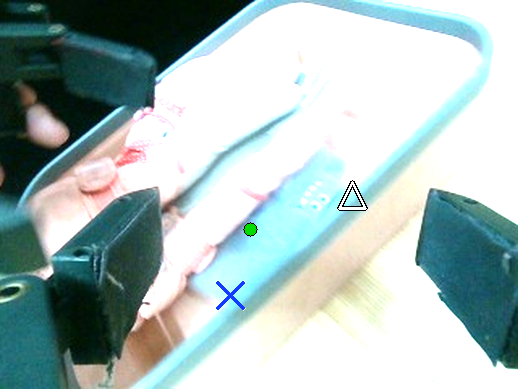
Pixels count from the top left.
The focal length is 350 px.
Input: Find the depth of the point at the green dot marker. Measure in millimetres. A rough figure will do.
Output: 226 mm.
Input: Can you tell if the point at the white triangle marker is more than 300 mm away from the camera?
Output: No.
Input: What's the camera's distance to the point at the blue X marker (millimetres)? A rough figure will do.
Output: 196 mm.
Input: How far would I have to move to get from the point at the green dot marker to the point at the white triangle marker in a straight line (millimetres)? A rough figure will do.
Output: 91 mm.
